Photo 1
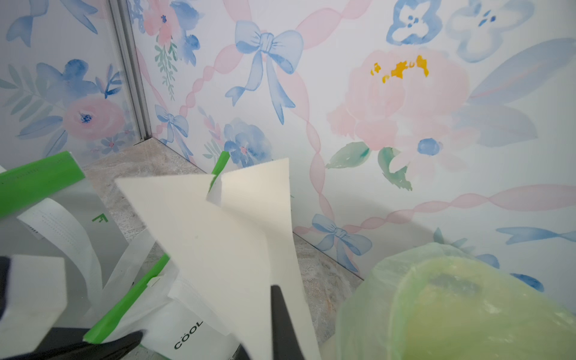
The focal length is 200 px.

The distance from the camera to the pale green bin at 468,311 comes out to 9 inches.
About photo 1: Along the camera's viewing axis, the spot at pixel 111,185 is 20 inches out.
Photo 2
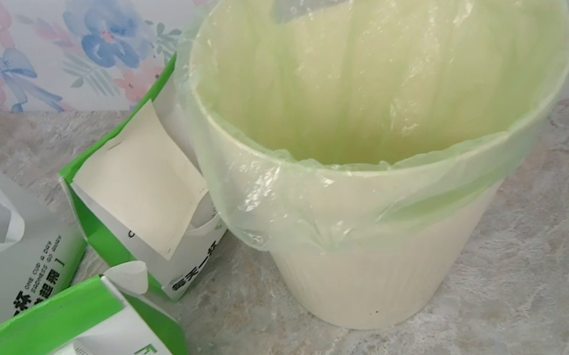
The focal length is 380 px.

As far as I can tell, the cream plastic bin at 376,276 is 12 inches from the camera.
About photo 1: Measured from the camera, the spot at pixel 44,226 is 7 inches away.
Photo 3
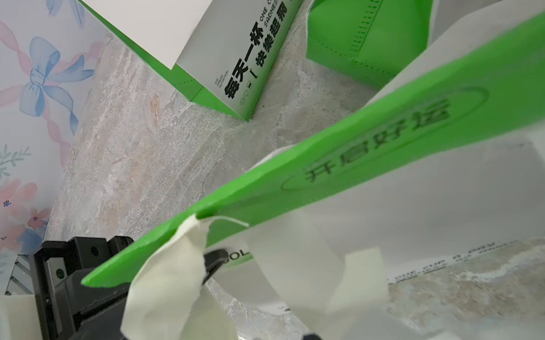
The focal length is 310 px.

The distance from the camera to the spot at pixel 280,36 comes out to 16 inches.
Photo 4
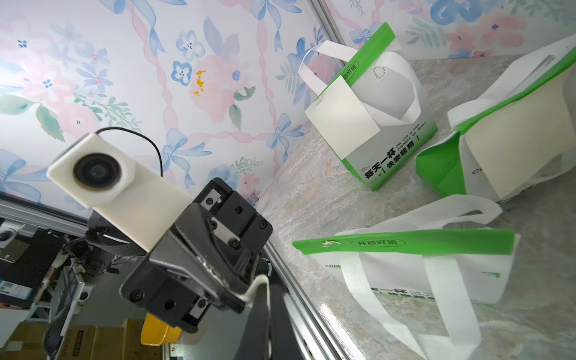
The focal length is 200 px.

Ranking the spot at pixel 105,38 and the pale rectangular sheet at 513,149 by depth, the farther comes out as the spot at pixel 105,38.
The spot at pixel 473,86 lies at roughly 19 inches from the camera.
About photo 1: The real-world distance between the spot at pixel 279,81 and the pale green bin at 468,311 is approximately 16 inches.
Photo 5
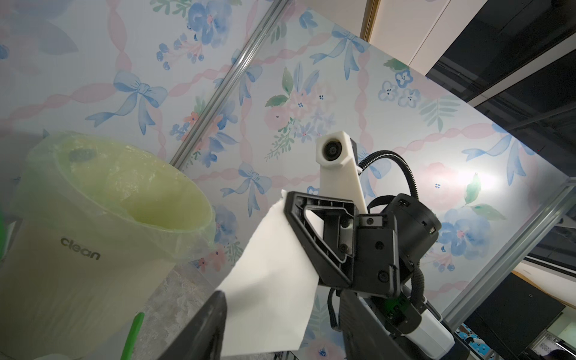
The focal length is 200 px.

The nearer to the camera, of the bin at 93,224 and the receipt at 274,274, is the receipt.
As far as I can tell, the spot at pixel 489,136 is 23 inches from the camera.
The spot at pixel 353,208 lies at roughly 7 inches from the camera.
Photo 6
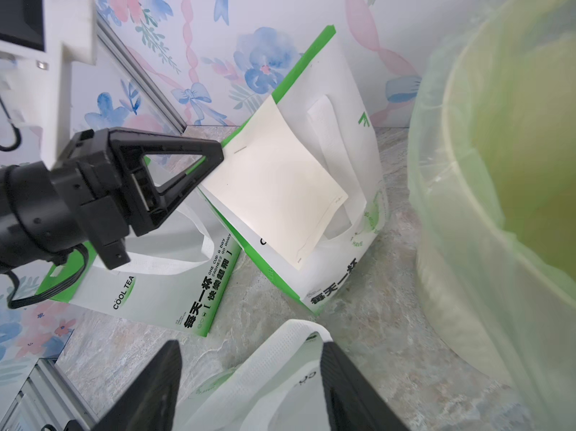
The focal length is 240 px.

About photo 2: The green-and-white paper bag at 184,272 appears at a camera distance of 18 inches.
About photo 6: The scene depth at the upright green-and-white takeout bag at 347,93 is 10 inches.
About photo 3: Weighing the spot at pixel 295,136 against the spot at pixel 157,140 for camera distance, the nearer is the spot at pixel 295,136.
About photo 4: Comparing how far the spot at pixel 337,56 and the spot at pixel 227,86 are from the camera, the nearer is the spot at pixel 337,56.
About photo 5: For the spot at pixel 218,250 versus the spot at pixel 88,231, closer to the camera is the spot at pixel 88,231.
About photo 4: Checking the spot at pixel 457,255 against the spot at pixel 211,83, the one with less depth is the spot at pixel 457,255.
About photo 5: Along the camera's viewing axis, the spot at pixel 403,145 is 25 inches out.
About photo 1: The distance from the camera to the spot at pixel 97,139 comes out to 23 inches.
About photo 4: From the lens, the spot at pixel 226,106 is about 27 inches away.
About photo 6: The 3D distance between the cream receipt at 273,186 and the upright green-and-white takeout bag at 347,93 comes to 5 inches.
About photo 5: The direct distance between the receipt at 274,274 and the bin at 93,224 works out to 11 inches.
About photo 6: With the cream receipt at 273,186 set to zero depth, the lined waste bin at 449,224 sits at -3 inches.
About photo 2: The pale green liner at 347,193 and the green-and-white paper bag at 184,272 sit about 13 inches from each other.
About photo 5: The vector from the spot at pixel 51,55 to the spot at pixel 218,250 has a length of 25 inches.
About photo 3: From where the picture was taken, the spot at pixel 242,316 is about 14 inches away.
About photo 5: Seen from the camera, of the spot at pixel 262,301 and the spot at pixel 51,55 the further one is the spot at pixel 51,55.
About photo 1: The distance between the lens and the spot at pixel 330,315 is 17 inches.
